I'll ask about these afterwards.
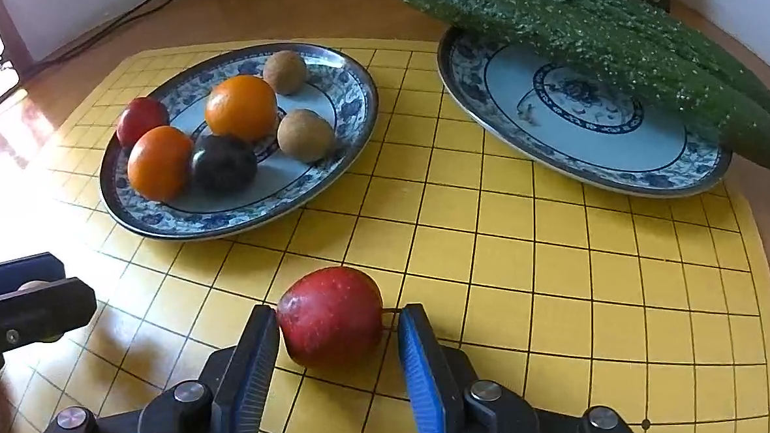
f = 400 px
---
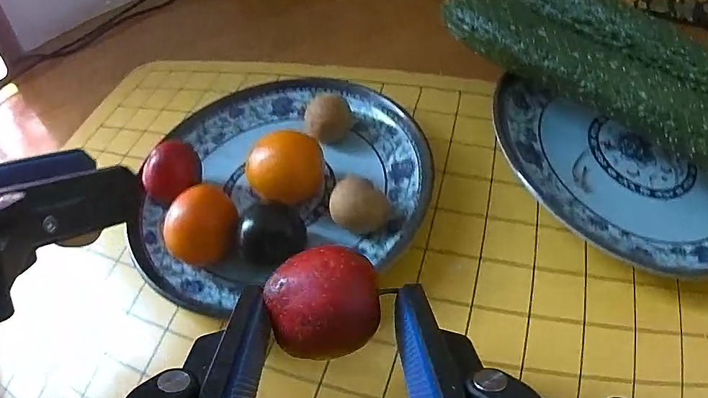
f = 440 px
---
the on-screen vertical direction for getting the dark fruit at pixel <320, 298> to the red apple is up
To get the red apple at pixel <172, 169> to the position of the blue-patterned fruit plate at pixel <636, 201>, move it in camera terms 217 mm to the right, 15 mm down and 22 mm back.
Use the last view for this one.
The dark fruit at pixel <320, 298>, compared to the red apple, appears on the right side in the image.
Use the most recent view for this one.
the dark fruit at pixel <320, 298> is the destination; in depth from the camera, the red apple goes closer
